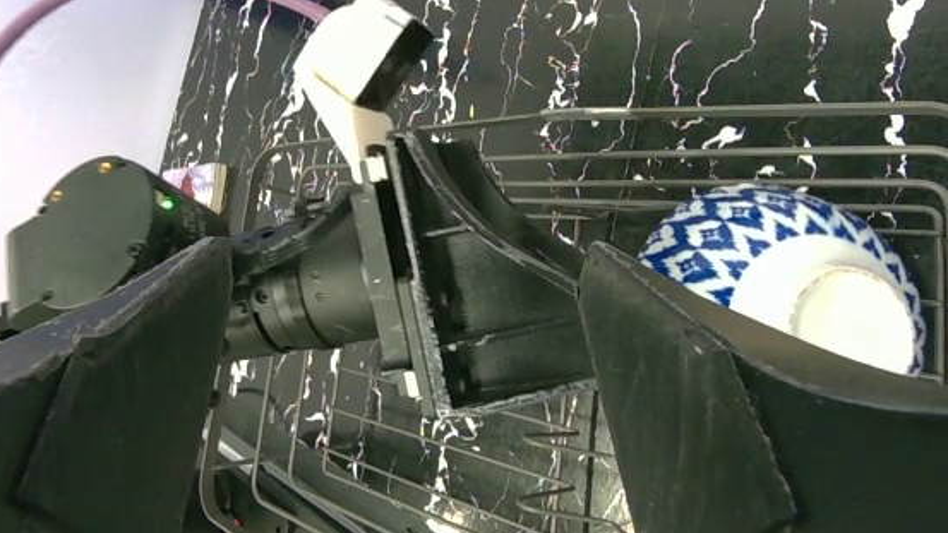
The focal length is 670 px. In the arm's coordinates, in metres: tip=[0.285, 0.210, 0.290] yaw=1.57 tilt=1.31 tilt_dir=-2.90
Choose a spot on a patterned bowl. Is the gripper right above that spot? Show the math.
Patterned bowl: pixel (786, 257)
Where the gripper would land: (767, 340)
Offset right in the image ≈ 0.041 m
Offset up in the image ≈ 0.019 m
Image right, in the arm's axes = (cos(yaw), sin(yaw)) = (cos(1.57), sin(1.57)) = (0.001, 1.000)
Image up, in the arm's axes = (-sin(yaw), cos(yaw)) = (-1.000, 0.001)
Move = offset right × image right + offset up × image up = 0.041 × (0.001, 1.000) + 0.019 × (-1.000, 0.001) = (-0.019, 0.041) m
New position = tip + move = (0.285, 0.210) + (-0.019, 0.041) = (0.266, 0.251) m
Distance to move = √((-0.019)² + 0.041²) = 0.045 m
Lined up (within 0.02 m)? 0.045 ≥ 0.02, so no
